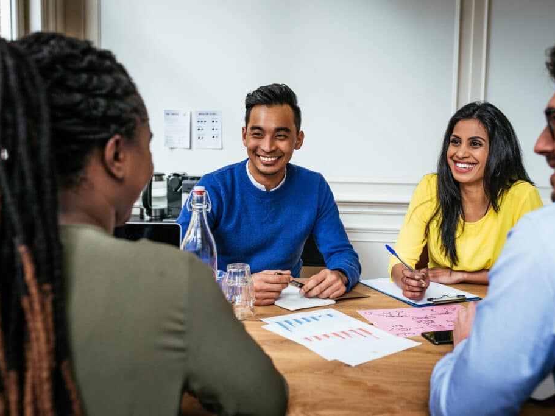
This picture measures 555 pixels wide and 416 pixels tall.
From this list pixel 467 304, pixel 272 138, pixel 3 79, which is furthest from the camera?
pixel 272 138

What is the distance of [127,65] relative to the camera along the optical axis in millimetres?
3050

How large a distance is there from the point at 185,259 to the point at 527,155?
9.57ft

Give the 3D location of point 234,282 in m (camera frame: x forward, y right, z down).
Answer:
(1.27, -0.12, 0.20)

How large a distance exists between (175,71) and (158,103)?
9.2 inches

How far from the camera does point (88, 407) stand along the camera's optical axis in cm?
61

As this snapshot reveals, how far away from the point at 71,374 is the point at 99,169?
0.28 meters

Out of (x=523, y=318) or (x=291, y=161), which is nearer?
(x=523, y=318)

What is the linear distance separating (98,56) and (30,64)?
0.40ft

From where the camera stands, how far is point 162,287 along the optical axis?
24.4 inches

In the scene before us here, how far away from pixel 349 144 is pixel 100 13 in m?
1.78

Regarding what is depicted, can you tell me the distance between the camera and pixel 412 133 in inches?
118

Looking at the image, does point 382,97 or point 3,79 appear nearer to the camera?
point 3,79

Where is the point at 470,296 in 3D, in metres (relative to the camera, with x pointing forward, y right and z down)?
(1.48, 0.61, 0.28)

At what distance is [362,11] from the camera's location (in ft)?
9.63

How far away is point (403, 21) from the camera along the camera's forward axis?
9.59 ft

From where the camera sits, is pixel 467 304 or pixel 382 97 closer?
pixel 467 304

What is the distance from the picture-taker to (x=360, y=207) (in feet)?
10.1

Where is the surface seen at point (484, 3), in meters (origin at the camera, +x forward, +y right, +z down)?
(2.85, 1.26, -1.24)

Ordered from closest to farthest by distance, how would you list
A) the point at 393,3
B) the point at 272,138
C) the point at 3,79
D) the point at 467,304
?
the point at 3,79
the point at 467,304
the point at 272,138
the point at 393,3

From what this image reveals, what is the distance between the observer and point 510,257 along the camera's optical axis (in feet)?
2.27

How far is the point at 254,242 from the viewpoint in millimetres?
1916

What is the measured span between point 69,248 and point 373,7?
279cm
